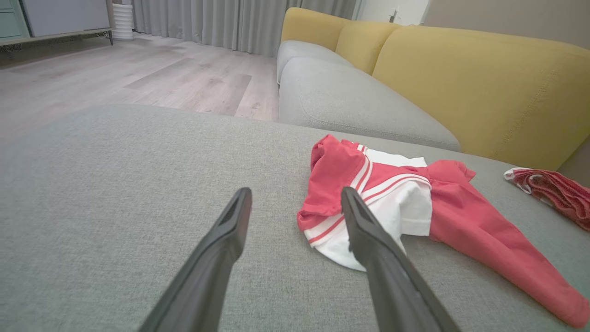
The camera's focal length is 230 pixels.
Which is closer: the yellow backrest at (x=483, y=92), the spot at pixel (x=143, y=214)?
In the depth comparison of the yellow backrest at (x=483, y=92) and the spot at pixel (x=143, y=214), the closer one is the spot at pixel (x=143, y=214).
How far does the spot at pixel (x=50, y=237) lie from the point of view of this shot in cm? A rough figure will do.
From the lens, the spot at pixel (x=50, y=237) is about 17 cm away.
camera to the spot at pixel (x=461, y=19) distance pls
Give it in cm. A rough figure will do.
Measured from the camera, the spot at pixel (x=461, y=19) is 122 cm away.
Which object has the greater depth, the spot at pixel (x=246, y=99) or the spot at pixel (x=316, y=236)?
Checking the spot at pixel (x=246, y=99) against the spot at pixel (x=316, y=236), the farther from the camera turns out to be the spot at pixel (x=246, y=99).
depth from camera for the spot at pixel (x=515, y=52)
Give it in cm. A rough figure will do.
From the lens, the spot at pixel (x=515, y=52) is about 64 cm away.
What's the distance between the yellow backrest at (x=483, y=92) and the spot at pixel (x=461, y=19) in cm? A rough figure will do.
As the crow flies, the yellow backrest at (x=483, y=92) to the spot at pixel (x=461, y=19) is 86 cm.
